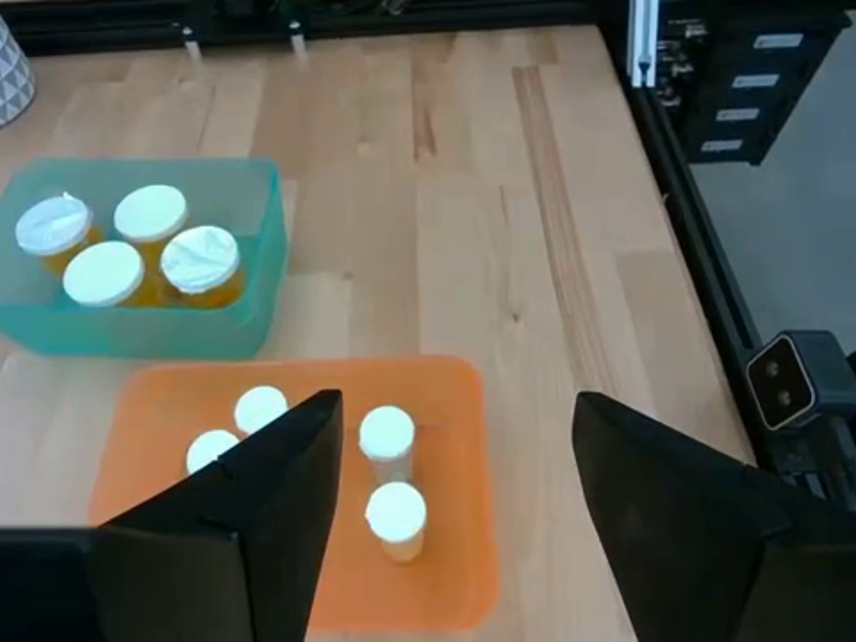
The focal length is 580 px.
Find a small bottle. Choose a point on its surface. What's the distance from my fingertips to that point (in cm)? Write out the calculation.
Where the fingertips would meet: pixel (457, 428), depth ≈ 11.0 cm
Small bottle: pixel (204, 273), depth ≈ 33.4 cm
Forward = object depth - fingertip depth = 33.4 - 11.0 = 22.4 cm
Right of the fingertips ≈ -12.6 cm
Down from the fingertips ≈ -5.0 cm
Distance = sqrt(forward^2 + right^2 + down^2) = sqrt(22.4^2 + (-12.6)^2 + (-5.0)^2) = 26.2 cm
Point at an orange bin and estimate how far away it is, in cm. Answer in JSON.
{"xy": [428, 594], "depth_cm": 29.8}
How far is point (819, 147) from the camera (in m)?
1.650
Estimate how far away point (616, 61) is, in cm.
55.3
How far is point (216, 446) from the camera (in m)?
0.279
